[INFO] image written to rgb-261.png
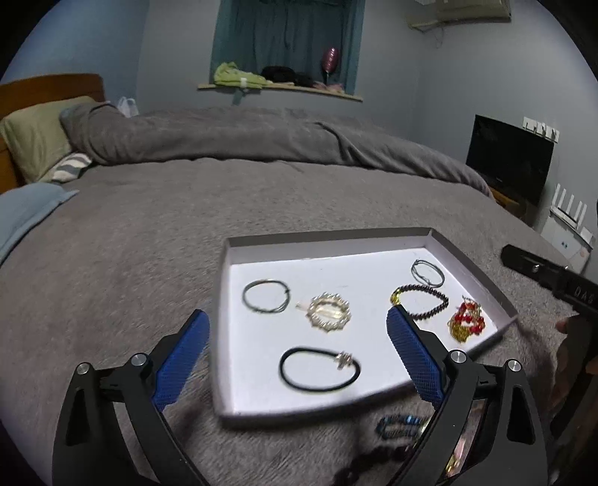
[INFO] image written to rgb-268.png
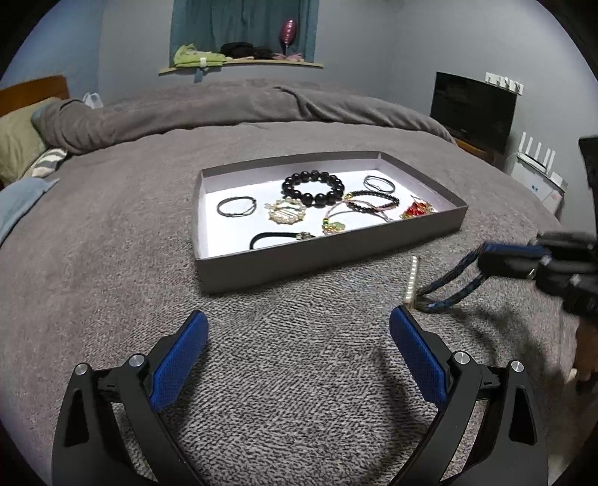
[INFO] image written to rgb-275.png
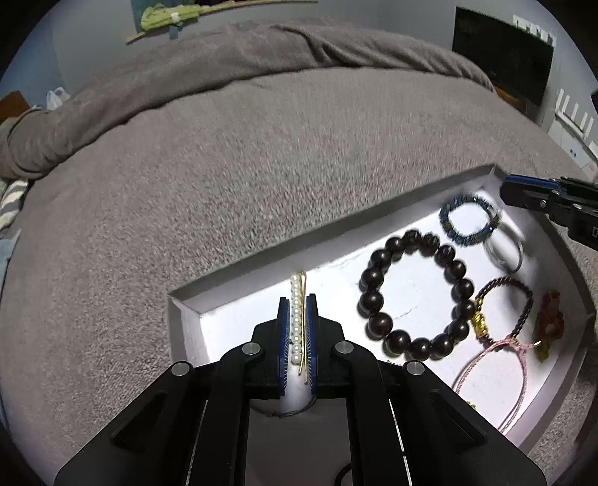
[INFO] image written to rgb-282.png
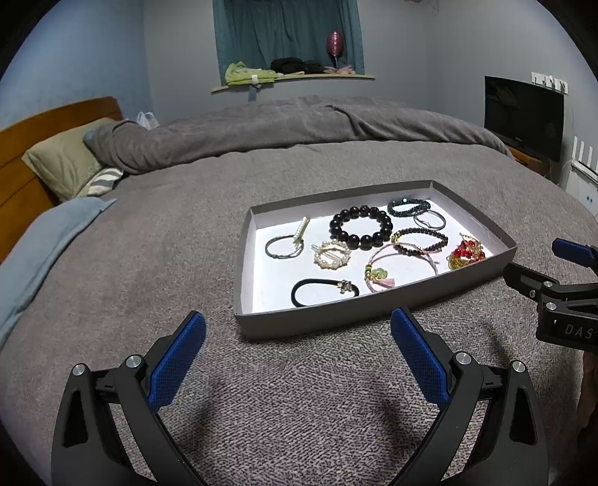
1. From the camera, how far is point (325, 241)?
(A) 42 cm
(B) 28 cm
(B)
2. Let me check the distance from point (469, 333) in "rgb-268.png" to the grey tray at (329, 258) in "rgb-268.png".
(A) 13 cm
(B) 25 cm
(A)
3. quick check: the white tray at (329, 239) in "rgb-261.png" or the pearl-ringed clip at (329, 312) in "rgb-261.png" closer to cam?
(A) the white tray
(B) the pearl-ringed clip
(B)
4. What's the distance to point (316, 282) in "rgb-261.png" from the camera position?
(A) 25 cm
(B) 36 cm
(A)
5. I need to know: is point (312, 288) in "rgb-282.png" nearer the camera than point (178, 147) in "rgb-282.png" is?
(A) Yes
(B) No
(A)
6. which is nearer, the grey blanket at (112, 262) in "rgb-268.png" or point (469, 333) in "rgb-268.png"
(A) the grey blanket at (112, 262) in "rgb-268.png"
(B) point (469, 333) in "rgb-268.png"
(B)
